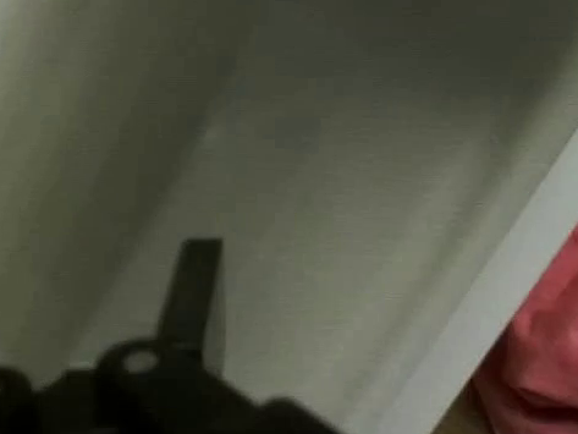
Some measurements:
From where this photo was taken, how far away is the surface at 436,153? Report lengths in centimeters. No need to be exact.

35 cm.

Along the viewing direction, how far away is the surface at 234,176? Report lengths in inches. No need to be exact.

15 in.

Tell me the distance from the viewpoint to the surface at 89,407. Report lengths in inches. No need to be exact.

5 in.

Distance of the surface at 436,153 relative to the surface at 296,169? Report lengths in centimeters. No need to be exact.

6 cm.

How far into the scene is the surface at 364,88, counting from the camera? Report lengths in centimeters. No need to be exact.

35 cm.

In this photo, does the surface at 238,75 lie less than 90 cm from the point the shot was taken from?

Yep.

